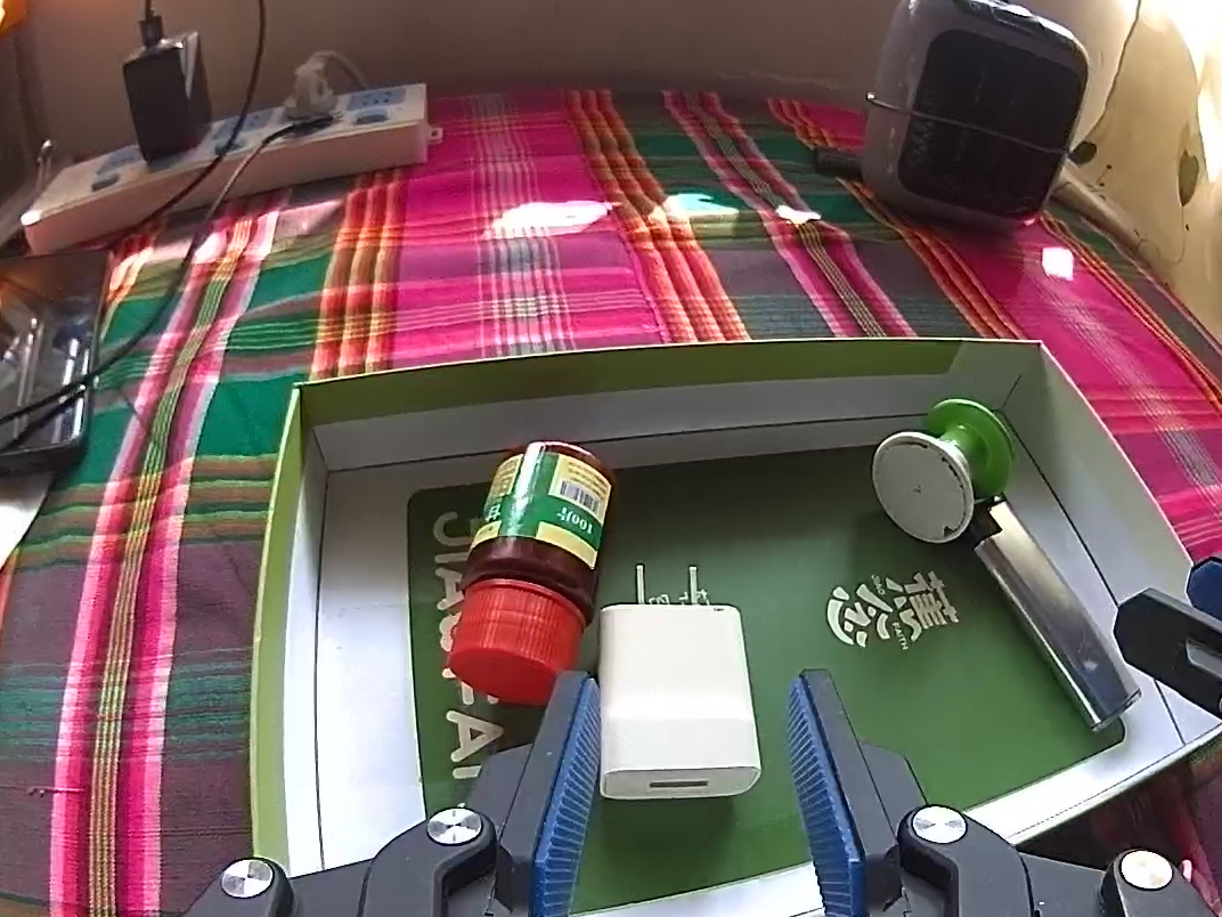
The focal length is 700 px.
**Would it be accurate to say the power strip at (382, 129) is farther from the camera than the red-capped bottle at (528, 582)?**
yes

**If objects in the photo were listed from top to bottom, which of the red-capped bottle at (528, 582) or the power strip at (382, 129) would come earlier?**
the power strip

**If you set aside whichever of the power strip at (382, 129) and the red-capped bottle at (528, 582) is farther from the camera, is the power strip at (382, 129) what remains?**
no

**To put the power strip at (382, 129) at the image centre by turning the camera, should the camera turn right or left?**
left

